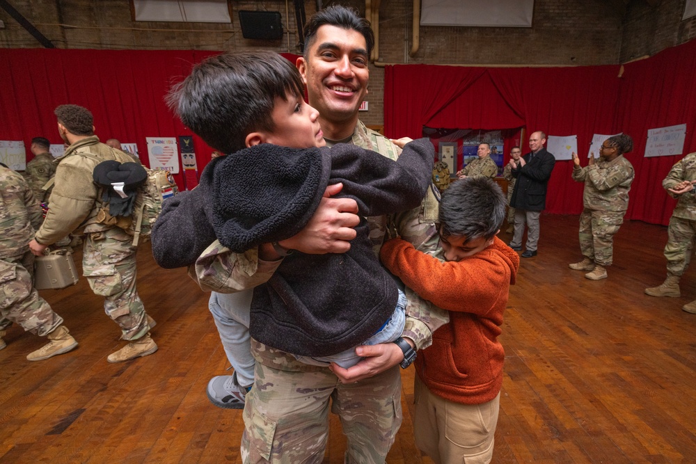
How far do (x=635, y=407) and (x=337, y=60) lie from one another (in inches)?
97.4

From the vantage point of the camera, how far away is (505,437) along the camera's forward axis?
1682 mm

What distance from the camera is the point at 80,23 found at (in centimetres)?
636

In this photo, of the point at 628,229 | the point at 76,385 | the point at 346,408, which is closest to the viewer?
the point at 346,408

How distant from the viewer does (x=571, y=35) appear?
7086 mm

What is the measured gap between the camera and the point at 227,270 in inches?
28.2

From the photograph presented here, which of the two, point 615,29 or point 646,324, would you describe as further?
point 615,29

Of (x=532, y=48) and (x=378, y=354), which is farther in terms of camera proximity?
(x=532, y=48)

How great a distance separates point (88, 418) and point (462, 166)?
7743mm

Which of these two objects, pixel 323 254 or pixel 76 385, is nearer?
pixel 323 254

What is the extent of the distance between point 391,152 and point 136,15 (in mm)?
8065

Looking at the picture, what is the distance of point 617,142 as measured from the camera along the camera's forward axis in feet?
11.7

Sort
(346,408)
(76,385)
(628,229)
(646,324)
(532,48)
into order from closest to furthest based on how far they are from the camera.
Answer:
(346,408)
(76,385)
(646,324)
(628,229)
(532,48)

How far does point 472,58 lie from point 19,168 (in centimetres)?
951

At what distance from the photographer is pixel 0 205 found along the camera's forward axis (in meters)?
2.27

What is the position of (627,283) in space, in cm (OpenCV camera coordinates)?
(311, 57, 354)

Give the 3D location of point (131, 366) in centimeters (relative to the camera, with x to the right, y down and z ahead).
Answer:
(-160, 99, 235)

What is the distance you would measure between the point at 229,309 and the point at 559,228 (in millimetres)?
6962

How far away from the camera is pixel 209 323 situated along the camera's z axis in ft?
9.68

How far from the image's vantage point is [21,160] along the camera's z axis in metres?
6.09

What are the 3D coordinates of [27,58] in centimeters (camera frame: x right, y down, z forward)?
(-598, -325, 595)

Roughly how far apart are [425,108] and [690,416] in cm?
666

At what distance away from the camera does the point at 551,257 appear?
4520 mm
